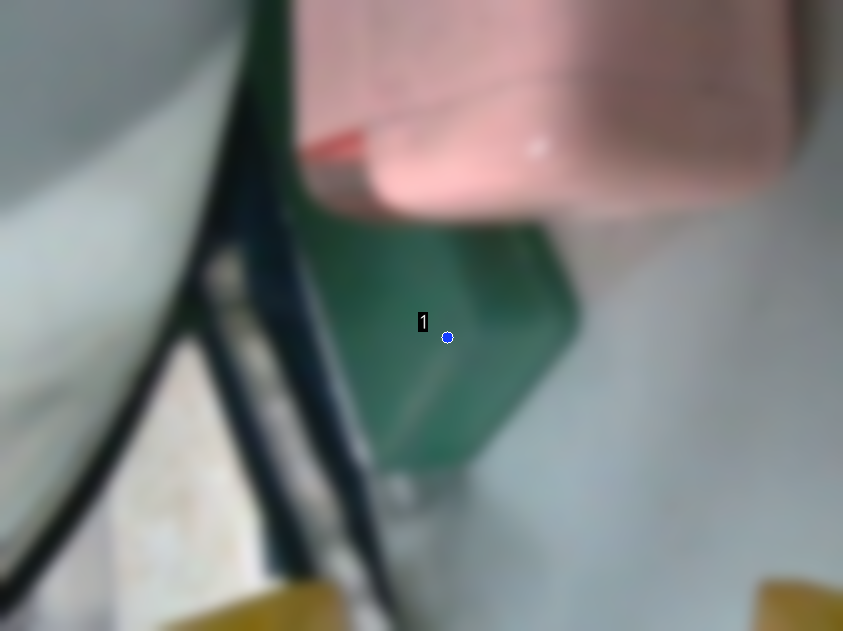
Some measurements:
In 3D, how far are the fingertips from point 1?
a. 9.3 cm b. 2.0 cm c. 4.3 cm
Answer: a
